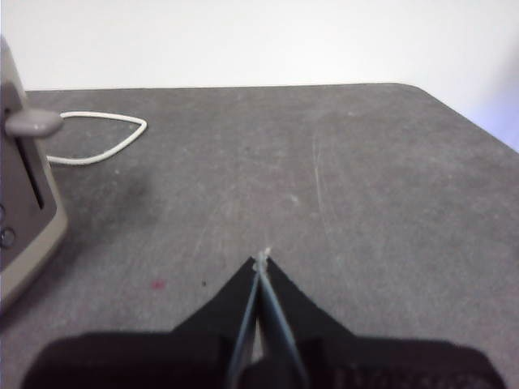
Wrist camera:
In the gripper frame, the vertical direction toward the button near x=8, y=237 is down.
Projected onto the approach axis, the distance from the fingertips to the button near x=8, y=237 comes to 10.5 cm.
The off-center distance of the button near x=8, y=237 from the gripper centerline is 17.3 cm to the left.
